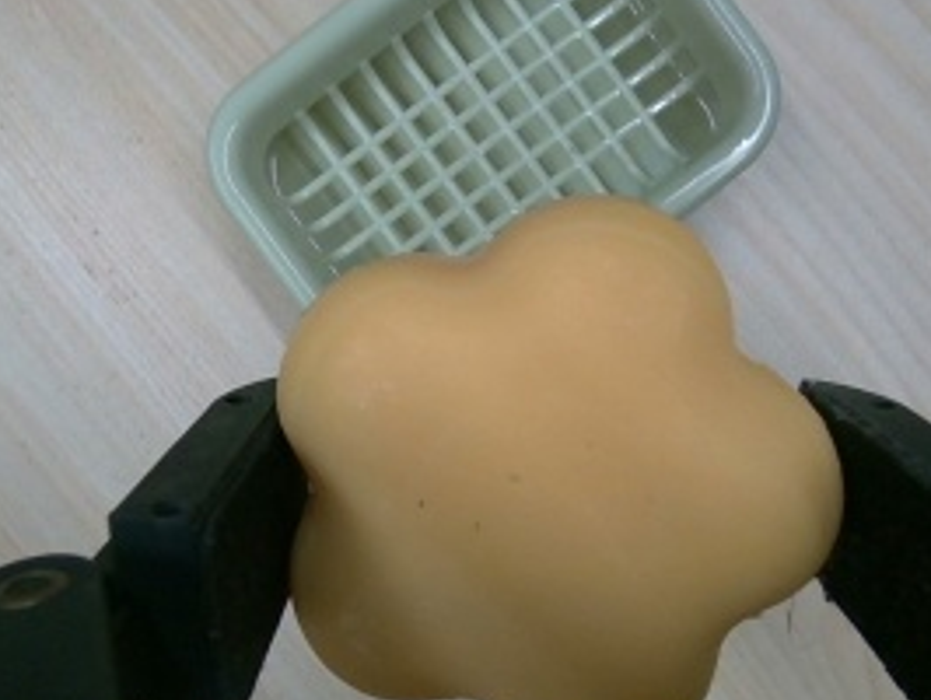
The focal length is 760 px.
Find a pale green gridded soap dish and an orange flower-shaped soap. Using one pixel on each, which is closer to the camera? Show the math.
Pale green gridded soap dish: pixel (505, 85), depth ~ 19.0 cm
Orange flower-shaped soap: pixel (572, 470), depth ~ 6.8 cm
Depths: 6.8 < 19.0
Closer: orange flower-shaped soap
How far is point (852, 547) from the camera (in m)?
0.084
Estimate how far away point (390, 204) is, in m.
0.195
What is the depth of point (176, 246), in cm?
20.8
